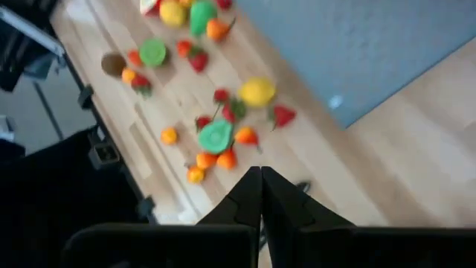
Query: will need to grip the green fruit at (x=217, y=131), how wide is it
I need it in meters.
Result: Just about 0.052 meters.
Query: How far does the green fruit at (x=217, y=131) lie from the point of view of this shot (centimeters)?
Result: That's 39.2 centimeters.
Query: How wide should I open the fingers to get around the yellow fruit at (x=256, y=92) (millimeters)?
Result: 47 millimeters
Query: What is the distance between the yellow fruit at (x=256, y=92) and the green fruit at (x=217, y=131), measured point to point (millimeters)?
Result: I'd say 94 millimeters.
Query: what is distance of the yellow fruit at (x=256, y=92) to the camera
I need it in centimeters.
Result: I'd estimate 34.4 centimeters.
